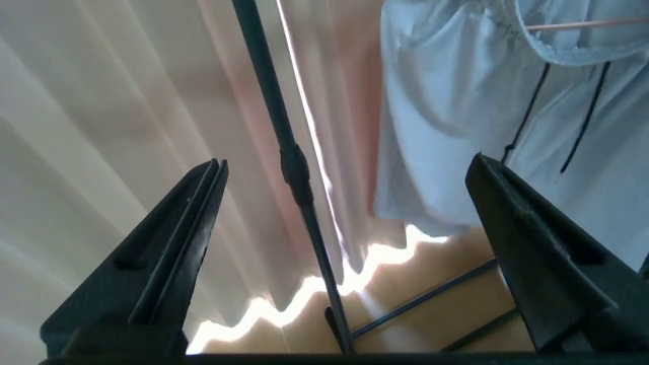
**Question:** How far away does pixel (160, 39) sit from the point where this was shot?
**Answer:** 51.9 cm

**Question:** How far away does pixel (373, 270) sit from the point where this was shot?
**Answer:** 116.4 cm

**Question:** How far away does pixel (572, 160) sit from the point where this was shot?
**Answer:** 49.9 cm

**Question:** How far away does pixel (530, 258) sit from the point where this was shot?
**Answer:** 13.8 cm

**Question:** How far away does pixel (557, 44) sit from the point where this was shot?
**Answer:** 38.9 cm

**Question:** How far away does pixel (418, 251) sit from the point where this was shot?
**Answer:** 119.3 cm

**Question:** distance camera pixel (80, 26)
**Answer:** 46.5 cm

